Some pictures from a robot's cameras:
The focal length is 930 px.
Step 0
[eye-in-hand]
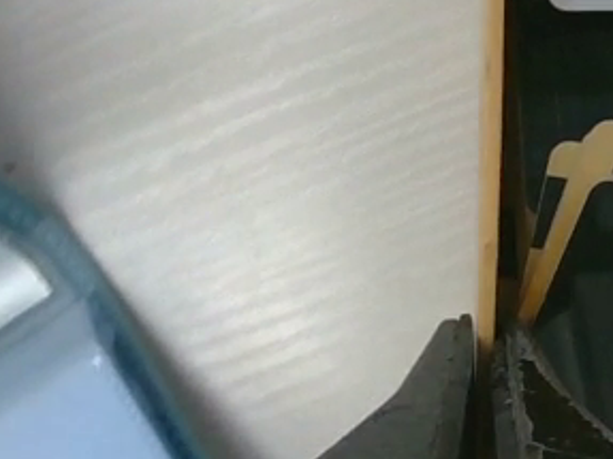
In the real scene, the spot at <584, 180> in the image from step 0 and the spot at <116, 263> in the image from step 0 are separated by 0.091 m, point to point.
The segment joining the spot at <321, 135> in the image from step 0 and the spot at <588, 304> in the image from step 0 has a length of 0.059 m.
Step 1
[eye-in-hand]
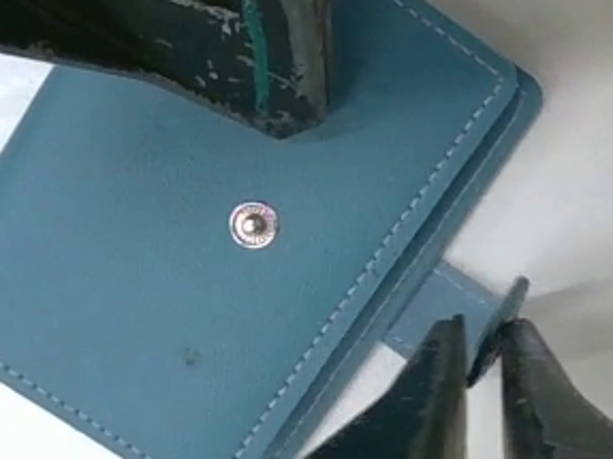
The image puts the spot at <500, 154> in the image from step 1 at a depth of 0.180 m.
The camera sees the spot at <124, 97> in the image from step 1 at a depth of 0.179 m.
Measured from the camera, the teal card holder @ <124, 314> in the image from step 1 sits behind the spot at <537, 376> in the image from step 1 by 0.073 m.
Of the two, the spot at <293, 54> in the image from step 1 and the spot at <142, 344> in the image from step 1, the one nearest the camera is the spot at <293, 54> in the image from step 1.
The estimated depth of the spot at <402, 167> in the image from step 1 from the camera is 0.172 m.
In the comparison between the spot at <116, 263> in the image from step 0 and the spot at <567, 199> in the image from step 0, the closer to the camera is the spot at <567, 199> in the image from step 0.
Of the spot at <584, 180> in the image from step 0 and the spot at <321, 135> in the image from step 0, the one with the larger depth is the spot at <321, 135> in the image from step 0.
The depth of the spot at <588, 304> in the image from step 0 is 0.152 m.
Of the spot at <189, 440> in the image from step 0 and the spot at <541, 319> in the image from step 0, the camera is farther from the spot at <189, 440> in the image from step 0.
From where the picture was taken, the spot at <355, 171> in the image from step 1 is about 0.174 m away.
